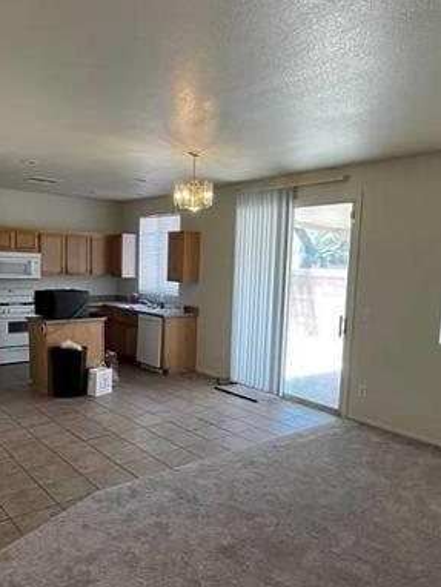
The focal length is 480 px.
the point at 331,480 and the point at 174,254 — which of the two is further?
the point at 174,254

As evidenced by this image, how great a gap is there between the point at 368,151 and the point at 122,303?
4.95m

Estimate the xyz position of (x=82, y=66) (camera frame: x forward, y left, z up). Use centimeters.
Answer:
(260, 74, 120)

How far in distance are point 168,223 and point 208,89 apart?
193 inches

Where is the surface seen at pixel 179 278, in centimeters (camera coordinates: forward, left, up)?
(696, 62, 19)

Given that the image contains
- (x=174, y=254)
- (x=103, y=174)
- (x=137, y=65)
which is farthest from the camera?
(x=174, y=254)

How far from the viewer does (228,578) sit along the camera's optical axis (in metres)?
2.37

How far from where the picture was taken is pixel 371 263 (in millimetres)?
4907

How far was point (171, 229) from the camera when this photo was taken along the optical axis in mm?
7734

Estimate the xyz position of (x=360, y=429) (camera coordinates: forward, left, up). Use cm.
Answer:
(477, -136, -135)

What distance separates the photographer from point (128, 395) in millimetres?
5623

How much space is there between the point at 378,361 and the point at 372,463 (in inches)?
46.7

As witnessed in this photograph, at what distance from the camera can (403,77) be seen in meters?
2.72

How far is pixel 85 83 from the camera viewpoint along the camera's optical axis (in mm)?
2847

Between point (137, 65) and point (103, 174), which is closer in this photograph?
point (137, 65)

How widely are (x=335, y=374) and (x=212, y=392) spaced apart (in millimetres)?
1484

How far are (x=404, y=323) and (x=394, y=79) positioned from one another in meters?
2.52

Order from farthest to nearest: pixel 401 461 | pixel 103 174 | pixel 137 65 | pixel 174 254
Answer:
1. pixel 174 254
2. pixel 103 174
3. pixel 401 461
4. pixel 137 65

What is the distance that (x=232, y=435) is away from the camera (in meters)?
4.45

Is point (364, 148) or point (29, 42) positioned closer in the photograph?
point (29, 42)

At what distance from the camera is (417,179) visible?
4.57m

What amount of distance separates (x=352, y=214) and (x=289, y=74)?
2600mm

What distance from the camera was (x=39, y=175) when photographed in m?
6.07
